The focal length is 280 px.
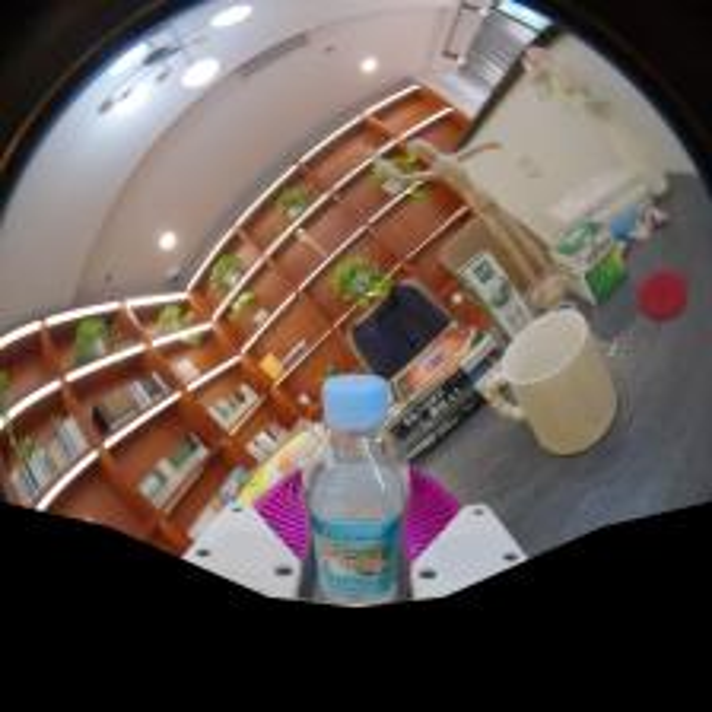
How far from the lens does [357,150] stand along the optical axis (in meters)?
2.00

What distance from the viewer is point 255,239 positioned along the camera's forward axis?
2.24m

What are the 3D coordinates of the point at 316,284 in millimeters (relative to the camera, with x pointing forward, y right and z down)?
(2334, -359, -605)

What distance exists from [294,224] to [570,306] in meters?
2.21

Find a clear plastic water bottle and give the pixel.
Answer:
[357,494]

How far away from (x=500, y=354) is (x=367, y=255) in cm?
207.4

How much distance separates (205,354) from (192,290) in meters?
0.67

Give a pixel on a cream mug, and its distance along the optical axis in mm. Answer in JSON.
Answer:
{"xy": [554, 386], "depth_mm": 141}

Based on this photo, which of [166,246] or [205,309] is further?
[205,309]

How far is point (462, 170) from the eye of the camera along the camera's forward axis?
0.994 feet

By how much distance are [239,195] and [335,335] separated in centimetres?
156.0

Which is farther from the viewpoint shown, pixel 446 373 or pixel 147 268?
pixel 147 268

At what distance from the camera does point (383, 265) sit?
2234 mm

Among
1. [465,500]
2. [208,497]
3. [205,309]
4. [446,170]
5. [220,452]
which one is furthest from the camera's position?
[205,309]

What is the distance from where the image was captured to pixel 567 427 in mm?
148

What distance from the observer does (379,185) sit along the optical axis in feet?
6.78

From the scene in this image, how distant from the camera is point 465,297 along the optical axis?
2.22 meters

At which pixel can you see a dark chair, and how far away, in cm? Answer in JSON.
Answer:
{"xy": [405, 335], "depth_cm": 94.7}

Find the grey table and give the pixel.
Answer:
(653, 430)

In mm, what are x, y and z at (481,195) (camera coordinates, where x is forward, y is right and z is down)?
(310, 171, -220)

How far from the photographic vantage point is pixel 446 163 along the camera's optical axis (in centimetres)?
30.1
